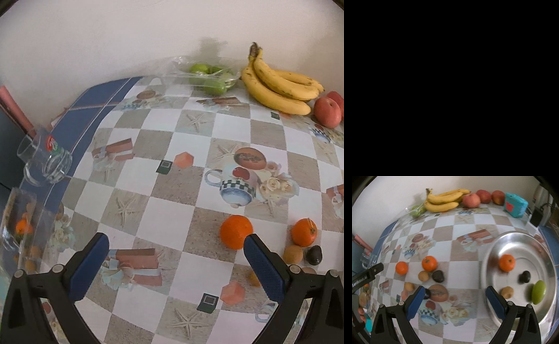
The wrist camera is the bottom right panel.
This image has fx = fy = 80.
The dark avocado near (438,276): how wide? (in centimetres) 2.6 centimetres.
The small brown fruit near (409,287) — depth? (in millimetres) 162 millimetres.
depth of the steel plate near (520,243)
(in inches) 5.9 inches.
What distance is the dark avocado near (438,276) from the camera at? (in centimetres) 15.7 centimetres.
